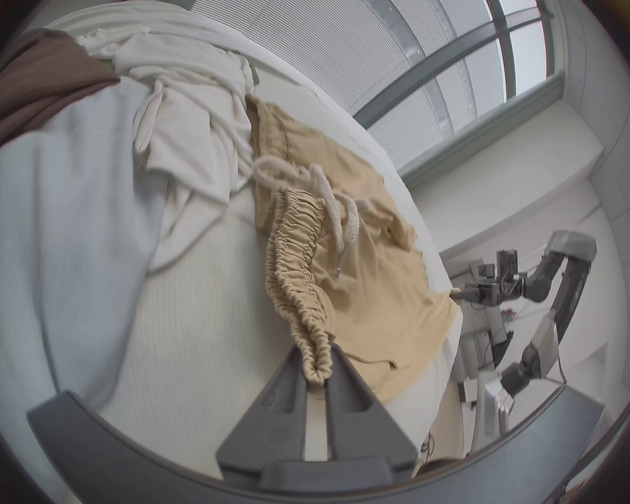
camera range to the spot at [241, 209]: 134 millimeters.
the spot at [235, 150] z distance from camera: 126 millimeters.
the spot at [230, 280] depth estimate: 106 millimeters.
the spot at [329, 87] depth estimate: 934 millimeters.
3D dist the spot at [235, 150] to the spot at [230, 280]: 102 millimeters.
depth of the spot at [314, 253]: 111 millimeters.
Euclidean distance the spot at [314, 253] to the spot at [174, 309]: 86 millimeters.
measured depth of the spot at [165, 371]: 60 millimeters.
